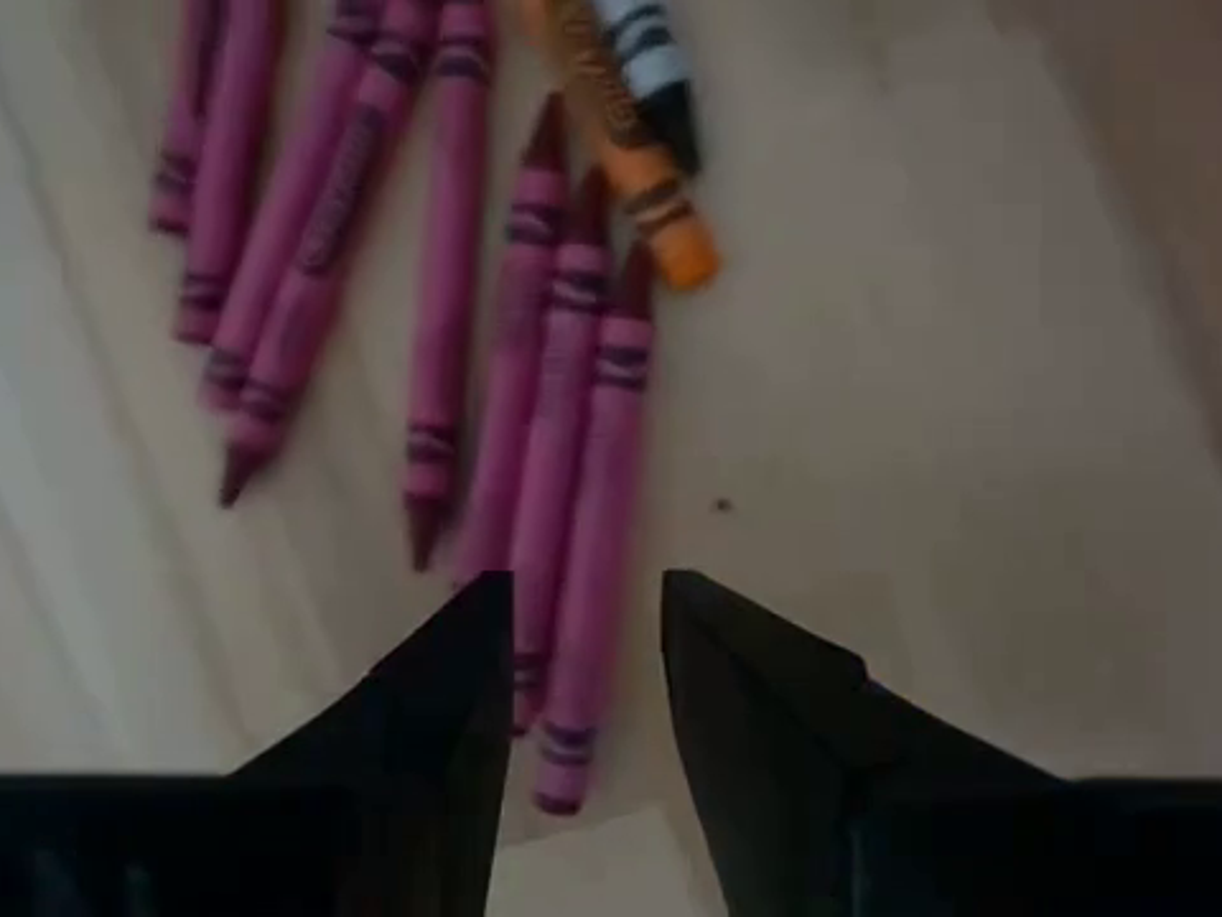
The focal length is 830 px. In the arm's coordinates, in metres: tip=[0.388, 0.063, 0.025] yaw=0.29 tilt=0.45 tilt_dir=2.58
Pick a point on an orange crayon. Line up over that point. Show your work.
Orange crayon: at (627, 154)
Spot straight below the gripper: (634, 586)
Gap right in the picture ≈ 0.001 m
Gap up in the picture ≈ 0.066 m
Picture right, in the arm's axes = (cos(yaw), sin(yaw)) = (cos(0.29), sin(0.29)) = (0.958, 0.286)
Picture up, in the arm's axes = (-sin(yaw), cos(yaw)) = (-0.286, 0.958)
Move = gap right × picture right + gap up × picture up = 0.001 × (0.958, 0.286) + 0.066 × (-0.286, 0.958) = (-0.018, 0.064) m
New position = tip + move = (0.388, 0.063) + (-0.018, 0.064) = (0.370, 0.127) m
Length of the move = √((-0.018)² + 0.064²) = 0.066 m
Lined up before the move (within 0.02 m)? 0.066 ≥ 0.02, so no
